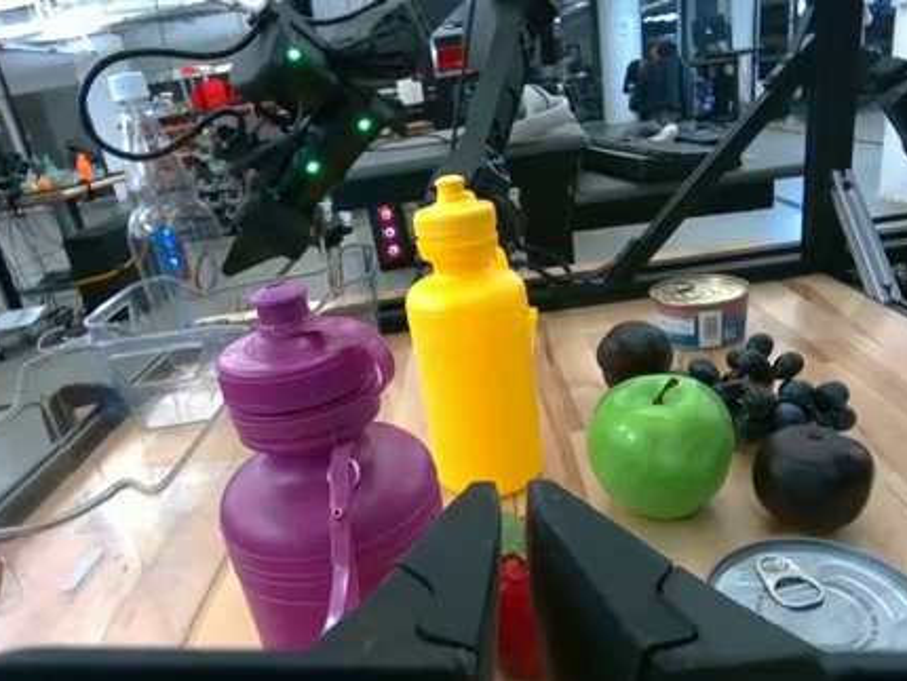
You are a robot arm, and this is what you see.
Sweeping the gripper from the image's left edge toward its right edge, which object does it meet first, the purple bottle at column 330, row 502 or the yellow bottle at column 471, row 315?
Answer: the purple bottle
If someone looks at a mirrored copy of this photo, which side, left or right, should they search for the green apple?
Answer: left
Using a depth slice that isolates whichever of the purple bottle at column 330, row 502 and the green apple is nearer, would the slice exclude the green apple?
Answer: yes
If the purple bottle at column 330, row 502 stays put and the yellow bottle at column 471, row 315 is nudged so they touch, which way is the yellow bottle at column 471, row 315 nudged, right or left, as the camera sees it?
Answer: left
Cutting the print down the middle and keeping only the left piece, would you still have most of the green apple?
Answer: no
